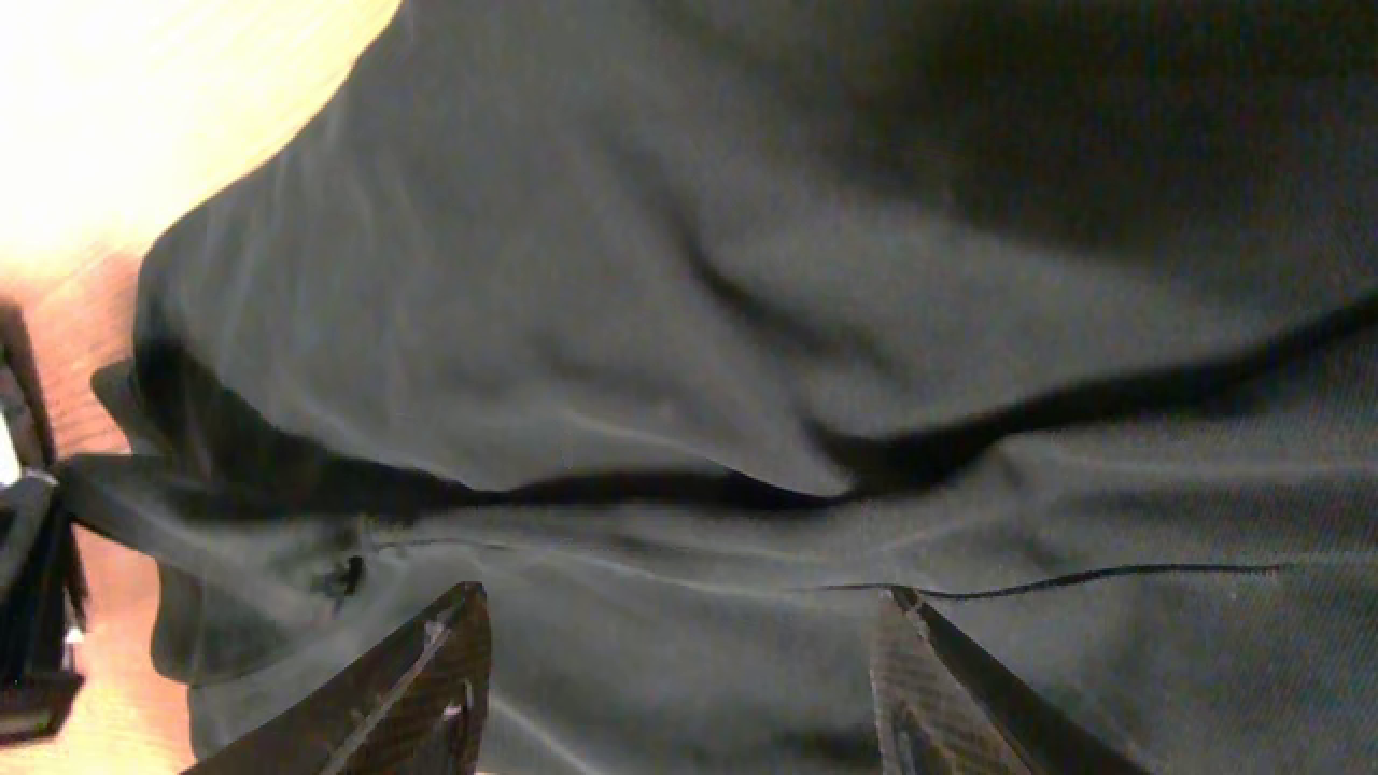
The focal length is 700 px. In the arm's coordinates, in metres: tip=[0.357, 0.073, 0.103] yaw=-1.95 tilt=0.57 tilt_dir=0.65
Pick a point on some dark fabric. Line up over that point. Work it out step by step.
Dark fabric: pixel (814, 300)
Where the gripper would land: (870, 469)
Gap right in the image ≈ -0.016 m
Gap up in the image ≈ 0.043 m
Image right, in the arm's axes = (cos(yaw), sin(yaw)) = (cos(-1.95), sin(-1.95)) = (-0.370, -0.929)
Image up, in the arm's axes = (-sin(yaw), cos(yaw)) = (0.929, -0.370)
Move = gap right · image right + gap up · image up = -0.016 · (-0.370, -0.929) + 0.043 · (0.929, -0.370) = (0.046, -0.001) m
Target = tip + move = (0.357, 0.073) + (0.046, -0.001) = (0.403, 0.072) m
Distance to move = √(0.046² + (-0.001)²) = 0.046 m
Already lined up (within 0.02 m)? 0.046 ≥ 0.02, so no
